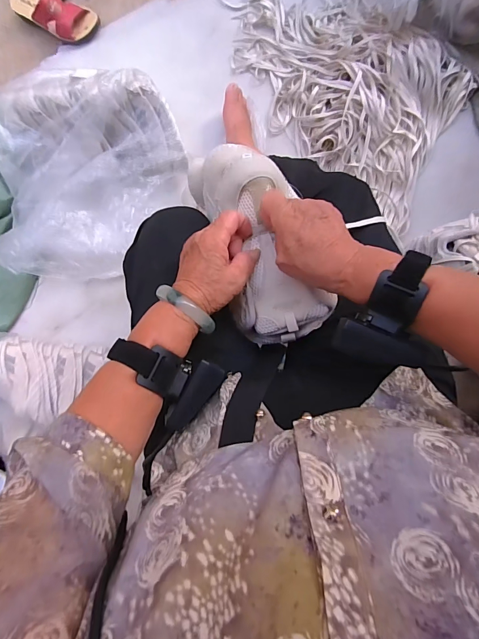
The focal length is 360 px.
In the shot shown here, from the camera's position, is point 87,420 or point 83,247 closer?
point 87,420

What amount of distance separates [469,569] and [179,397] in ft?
0.741

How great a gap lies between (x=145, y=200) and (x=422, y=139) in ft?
1.927

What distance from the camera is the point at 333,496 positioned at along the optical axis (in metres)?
0.207

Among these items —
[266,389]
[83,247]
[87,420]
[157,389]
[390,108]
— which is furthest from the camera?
[390,108]

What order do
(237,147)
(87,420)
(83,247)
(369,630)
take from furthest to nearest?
(83,247) > (237,147) > (87,420) > (369,630)

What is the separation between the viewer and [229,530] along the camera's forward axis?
0.202 metres

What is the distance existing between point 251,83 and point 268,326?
0.680 meters

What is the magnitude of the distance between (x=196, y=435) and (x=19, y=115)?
2.519 ft

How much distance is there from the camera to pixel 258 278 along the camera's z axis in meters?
0.383

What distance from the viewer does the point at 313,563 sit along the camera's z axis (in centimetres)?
17.9

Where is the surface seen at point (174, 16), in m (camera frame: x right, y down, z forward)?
(-0.155, -0.722, 0.783)

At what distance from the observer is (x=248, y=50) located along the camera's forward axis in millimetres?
779

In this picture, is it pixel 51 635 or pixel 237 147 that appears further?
pixel 237 147

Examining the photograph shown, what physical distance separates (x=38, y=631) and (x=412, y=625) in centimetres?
17.6

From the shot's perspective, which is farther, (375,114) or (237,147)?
(375,114)

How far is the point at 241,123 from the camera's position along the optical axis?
72.5cm

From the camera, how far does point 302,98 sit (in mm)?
755

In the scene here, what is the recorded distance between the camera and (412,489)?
0.679 ft

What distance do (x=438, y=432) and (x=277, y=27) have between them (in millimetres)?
904

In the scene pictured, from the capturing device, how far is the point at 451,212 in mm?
792

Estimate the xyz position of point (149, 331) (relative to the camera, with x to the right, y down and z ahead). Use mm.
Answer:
(-79, 10, 310)

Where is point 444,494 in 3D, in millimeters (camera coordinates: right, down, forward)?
(107, 90, 200)
